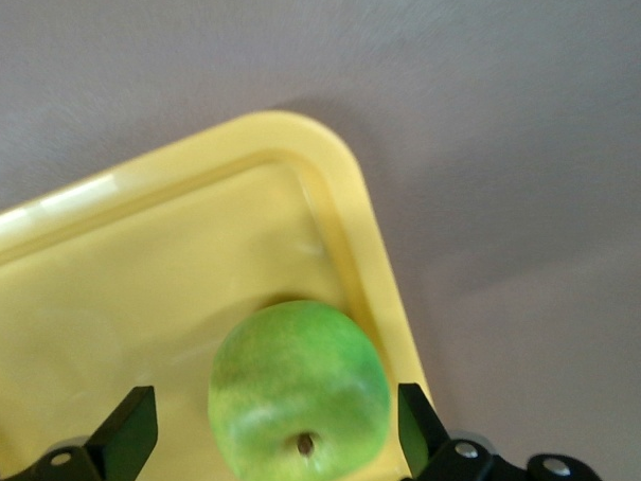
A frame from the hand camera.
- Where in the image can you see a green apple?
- (x=300, y=395)
